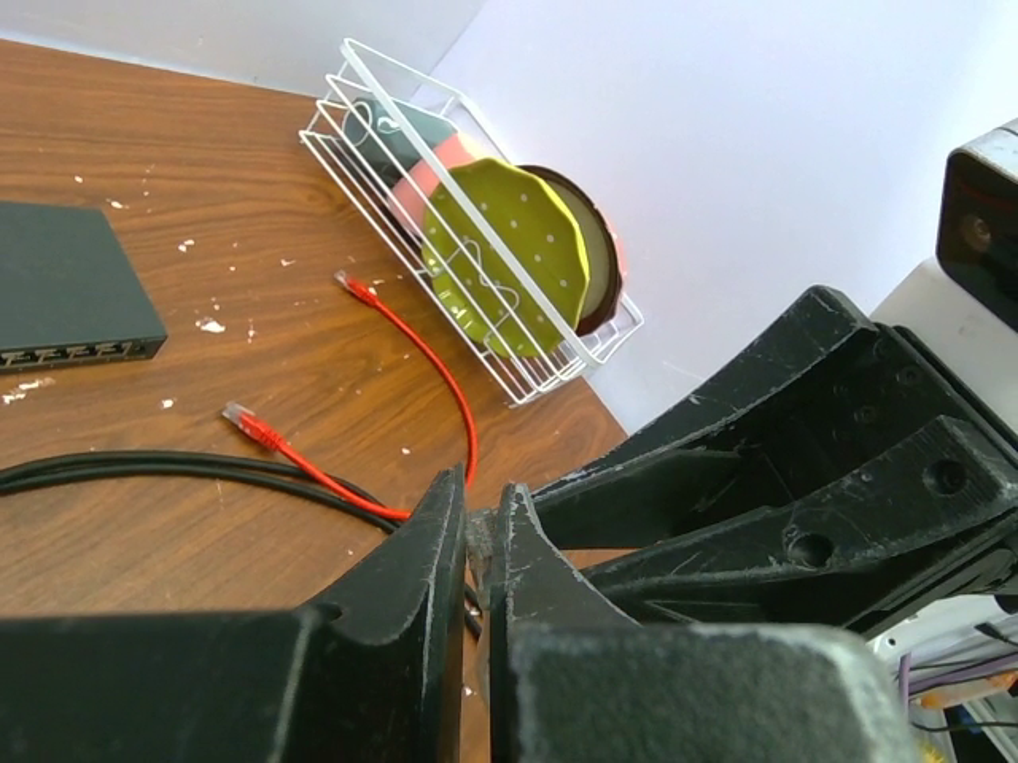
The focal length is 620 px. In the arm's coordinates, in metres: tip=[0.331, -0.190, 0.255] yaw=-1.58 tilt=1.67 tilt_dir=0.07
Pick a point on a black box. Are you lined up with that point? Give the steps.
Black box: at (75, 305)
Going straight down, the gripper lands at: (128, 761)
Gap right in the picture ≈ -0.129 m
Gap up in the picture ≈ 0.195 m
Picture right, in the arm's axes = (cos(yaw), sin(yaw)) = (cos(-1.58), sin(-1.58)) = (-0.009, -1.000)
Picture up, in the arm's axes = (-sin(yaw), cos(yaw)) = (1.000, -0.009)
Move = gap right × picture right + gap up × picture up = -0.129 × (-0.009, -1.000) + 0.195 × (1.000, -0.009) = (0.196, 0.127) m
New position = tip + move = (0.331, -0.190) + (0.196, 0.127) = (0.527, -0.063) m
Distance to move = √(0.196² + 0.127²) = 0.234 m
Lined up (within 0.02 m)? 0.234 ≥ 0.02, so no
